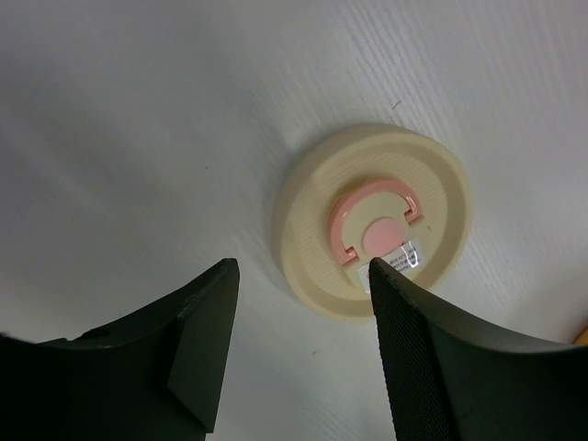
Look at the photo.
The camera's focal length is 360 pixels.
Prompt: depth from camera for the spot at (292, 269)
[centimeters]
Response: 19.3 cm from the camera.

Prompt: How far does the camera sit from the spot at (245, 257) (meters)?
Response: Somewhere near 0.200 m.

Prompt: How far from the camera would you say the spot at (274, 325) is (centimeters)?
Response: The spot at (274, 325) sits about 22.4 cm away.

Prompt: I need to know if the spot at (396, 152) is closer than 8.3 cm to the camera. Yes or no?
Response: no

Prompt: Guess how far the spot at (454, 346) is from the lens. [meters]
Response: Its depth is about 0.064 m.

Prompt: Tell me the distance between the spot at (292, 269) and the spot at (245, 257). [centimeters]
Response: Roughly 2.8 cm.

